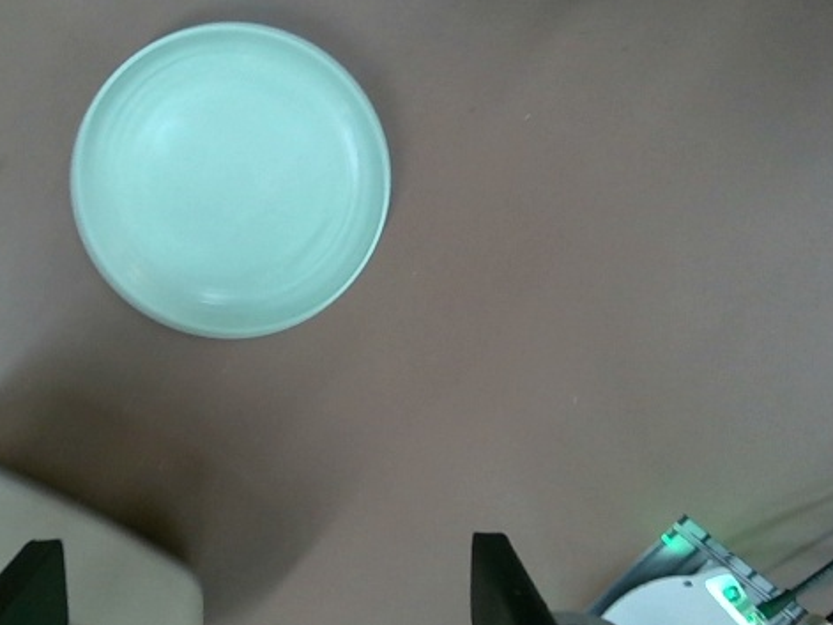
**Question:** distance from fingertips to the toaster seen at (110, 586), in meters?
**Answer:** about 0.350 m

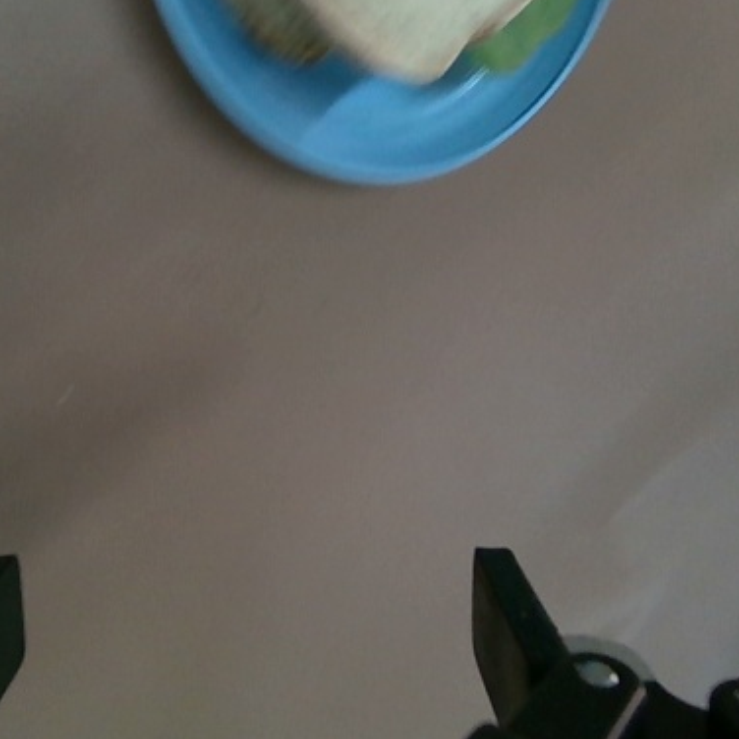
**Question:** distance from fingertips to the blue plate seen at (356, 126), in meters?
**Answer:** about 0.179 m

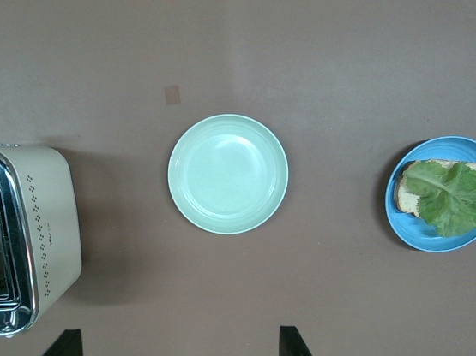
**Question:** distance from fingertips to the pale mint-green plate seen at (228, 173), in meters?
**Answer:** about 0.424 m

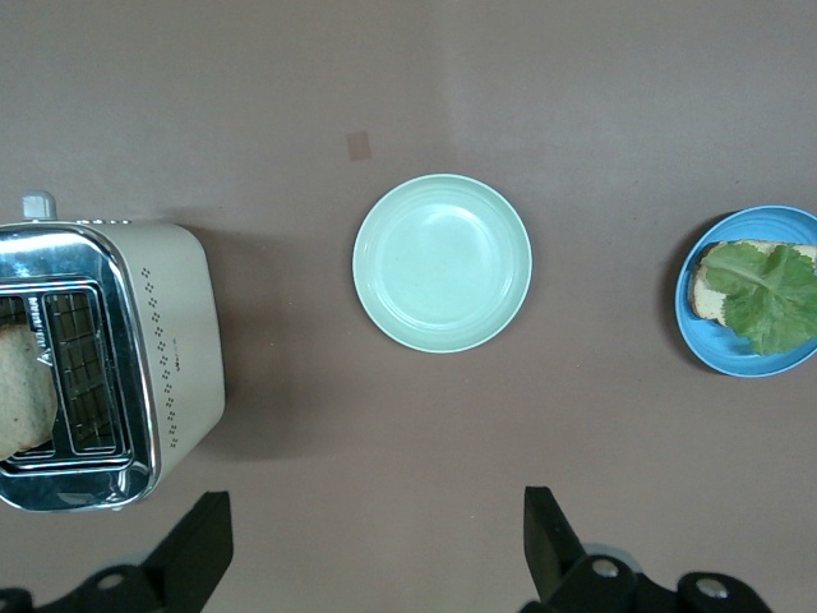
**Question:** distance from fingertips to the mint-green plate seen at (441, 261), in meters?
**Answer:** about 0.423 m

